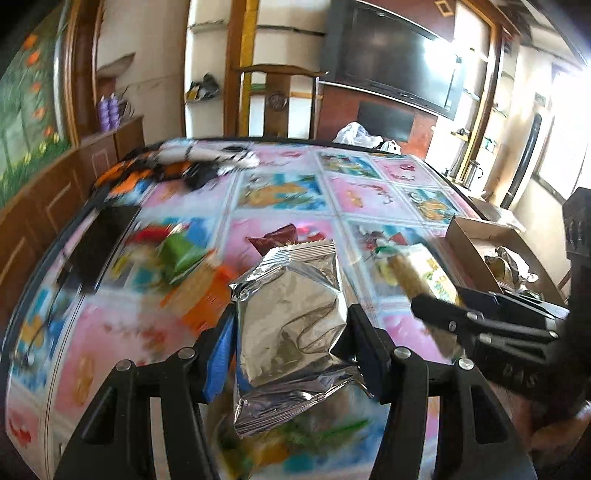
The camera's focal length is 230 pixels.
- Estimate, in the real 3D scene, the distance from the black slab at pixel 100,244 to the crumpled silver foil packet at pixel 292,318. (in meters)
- It comes to 0.267 m.
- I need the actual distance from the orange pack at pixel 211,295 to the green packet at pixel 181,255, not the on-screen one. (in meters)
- Straight line: 0.063 m.
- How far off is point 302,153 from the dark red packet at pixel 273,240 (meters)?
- Around 0.320 m, point to point.
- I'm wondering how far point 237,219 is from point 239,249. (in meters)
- I'd say 0.056 m.
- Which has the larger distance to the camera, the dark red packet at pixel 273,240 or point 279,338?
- The dark red packet at pixel 273,240 is the farther one.
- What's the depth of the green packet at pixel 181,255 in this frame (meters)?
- It's roughly 0.189 m from the lens.
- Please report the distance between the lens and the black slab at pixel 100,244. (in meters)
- That's 0.208 m.
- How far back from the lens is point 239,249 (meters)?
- Roughly 0.241 m.
